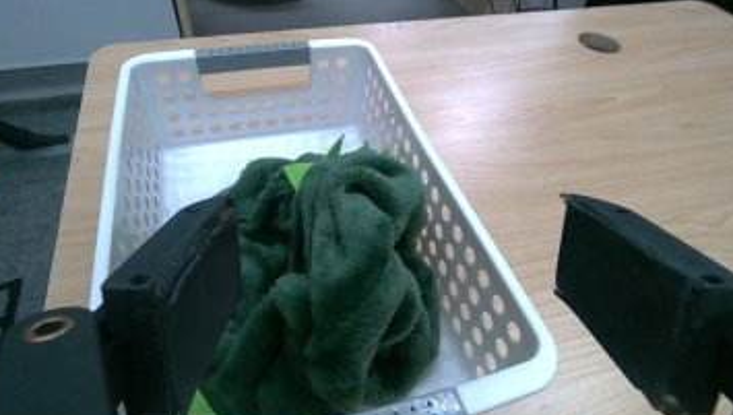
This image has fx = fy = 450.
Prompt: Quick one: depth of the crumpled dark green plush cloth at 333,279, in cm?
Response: About 17.3 centimeters.

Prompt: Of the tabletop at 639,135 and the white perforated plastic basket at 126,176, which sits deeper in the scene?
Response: It would be the tabletop.

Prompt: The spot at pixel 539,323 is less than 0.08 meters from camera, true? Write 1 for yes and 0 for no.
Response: 0

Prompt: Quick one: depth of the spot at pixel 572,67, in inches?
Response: I'd estimate 18.9 inches.

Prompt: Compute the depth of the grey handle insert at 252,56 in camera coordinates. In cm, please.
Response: Depth: 30.8 centimeters.

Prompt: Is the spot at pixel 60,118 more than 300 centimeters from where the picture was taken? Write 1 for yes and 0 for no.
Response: 0

